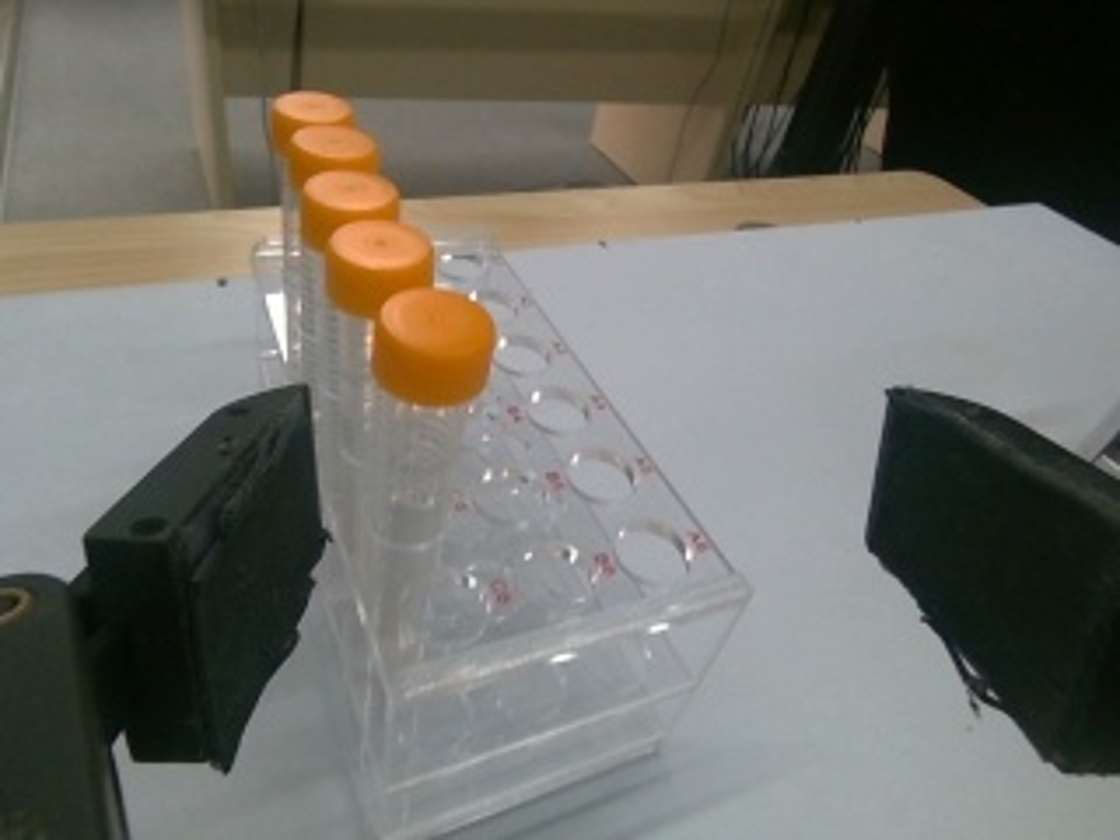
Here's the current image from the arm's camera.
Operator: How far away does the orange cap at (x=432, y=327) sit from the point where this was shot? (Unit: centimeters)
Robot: It's roughly 13 cm from the lens.
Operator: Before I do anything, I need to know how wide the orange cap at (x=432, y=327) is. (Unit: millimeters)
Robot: It measures about 21 mm.
